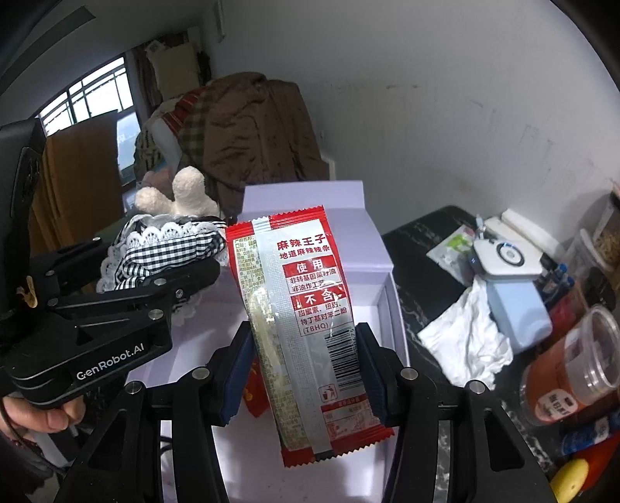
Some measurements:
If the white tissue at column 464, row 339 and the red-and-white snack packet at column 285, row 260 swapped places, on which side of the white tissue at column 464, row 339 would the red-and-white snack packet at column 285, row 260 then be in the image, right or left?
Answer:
right
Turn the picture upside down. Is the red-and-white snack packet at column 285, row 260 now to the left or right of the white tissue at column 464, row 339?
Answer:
right
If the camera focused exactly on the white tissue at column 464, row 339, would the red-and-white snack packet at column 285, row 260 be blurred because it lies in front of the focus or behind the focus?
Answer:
in front of the focus
